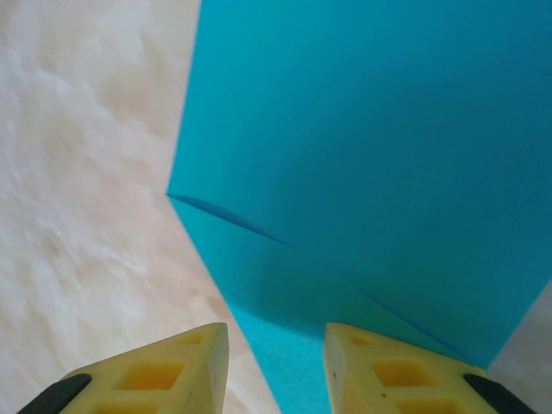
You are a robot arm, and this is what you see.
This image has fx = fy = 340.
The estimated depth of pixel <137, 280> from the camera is 127 millimeters.
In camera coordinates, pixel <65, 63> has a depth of 118 millimeters.
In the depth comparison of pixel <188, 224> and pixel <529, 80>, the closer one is pixel <529, 80>.
